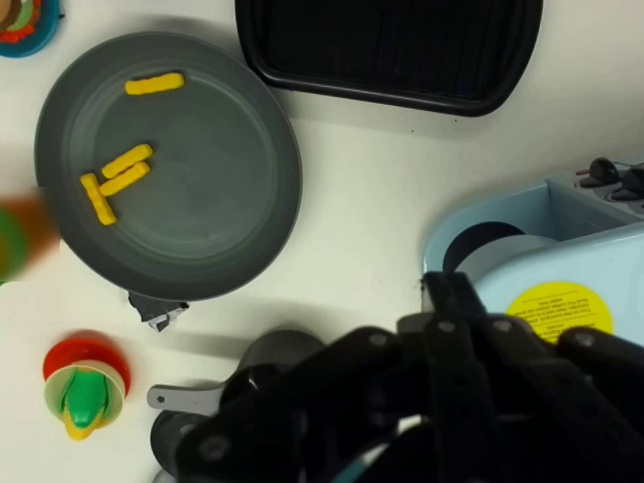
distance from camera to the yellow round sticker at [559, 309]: 283mm
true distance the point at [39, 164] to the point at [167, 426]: 297mm
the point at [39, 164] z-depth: 482mm
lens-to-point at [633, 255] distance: 271mm
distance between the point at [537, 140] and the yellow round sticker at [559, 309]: 229mm
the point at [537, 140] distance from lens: 455mm
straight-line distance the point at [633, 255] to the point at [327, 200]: 286mm
